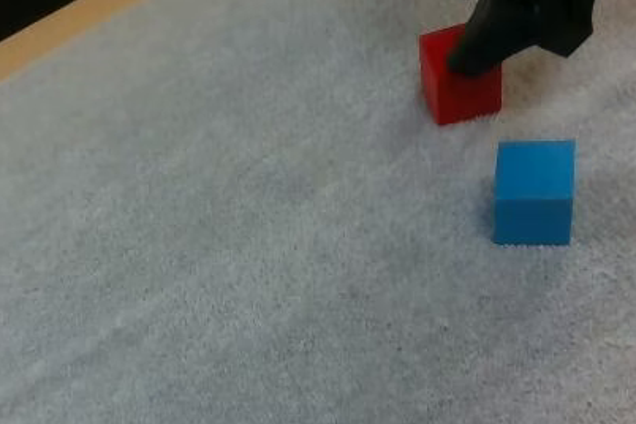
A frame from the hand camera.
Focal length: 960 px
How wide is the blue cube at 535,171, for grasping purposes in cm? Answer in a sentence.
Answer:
It measures about 3.8 cm.
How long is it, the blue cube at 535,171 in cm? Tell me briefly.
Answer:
5.4 cm end to end.
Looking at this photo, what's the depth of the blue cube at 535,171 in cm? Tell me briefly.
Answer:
Looks like 50.1 cm.
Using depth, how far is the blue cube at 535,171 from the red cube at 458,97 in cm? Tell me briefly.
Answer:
Around 9.2 cm, point to point.
